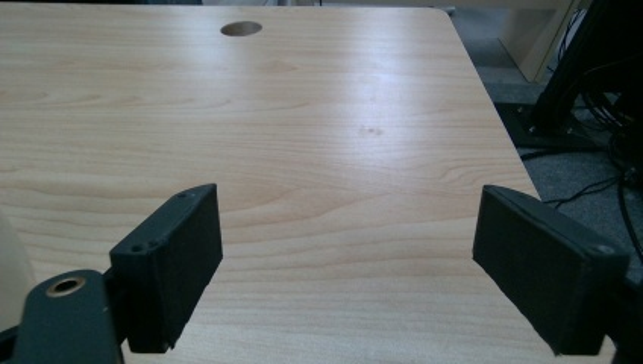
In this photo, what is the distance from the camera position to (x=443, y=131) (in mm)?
241

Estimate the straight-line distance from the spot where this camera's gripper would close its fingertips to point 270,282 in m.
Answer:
0.072

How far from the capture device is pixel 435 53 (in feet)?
1.093

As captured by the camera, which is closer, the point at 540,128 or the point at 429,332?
the point at 429,332

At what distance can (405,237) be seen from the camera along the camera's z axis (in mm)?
176

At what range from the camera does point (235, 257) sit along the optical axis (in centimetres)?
17.0

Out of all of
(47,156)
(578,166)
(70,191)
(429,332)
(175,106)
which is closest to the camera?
(429,332)

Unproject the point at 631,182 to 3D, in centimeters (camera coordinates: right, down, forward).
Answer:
(105.0, 0.4, 110.6)

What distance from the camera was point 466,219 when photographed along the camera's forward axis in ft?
0.604

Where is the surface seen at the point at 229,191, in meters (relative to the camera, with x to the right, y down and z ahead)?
(-0.056, 0.006, 0.203)

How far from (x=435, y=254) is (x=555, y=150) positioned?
4.468 feet

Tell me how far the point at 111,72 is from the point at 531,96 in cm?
174.0

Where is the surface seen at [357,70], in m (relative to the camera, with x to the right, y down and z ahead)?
(0.034, -0.105, 0.310)

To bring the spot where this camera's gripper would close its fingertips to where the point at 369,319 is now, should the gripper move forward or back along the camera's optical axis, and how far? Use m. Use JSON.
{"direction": "forward", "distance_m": 0.034}

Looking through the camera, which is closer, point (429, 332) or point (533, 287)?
point (533, 287)

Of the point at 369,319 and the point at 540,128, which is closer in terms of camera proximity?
the point at 369,319

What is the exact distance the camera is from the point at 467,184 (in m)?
0.203

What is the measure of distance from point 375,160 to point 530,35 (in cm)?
191.3

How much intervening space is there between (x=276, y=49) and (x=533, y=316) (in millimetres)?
334

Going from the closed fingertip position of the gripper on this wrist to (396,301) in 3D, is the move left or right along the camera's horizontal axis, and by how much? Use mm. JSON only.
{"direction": "right", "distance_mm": 26}

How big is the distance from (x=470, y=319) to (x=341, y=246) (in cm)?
6.8

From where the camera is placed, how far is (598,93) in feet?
3.886

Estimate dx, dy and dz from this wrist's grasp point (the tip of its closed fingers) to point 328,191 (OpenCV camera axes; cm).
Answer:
(-0.4, 0.0, 8.9)

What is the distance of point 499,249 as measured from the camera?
84 mm

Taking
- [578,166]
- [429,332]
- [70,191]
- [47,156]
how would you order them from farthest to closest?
[578,166]
[47,156]
[70,191]
[429,332]

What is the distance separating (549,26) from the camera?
4.897 feet

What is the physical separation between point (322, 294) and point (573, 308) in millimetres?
107
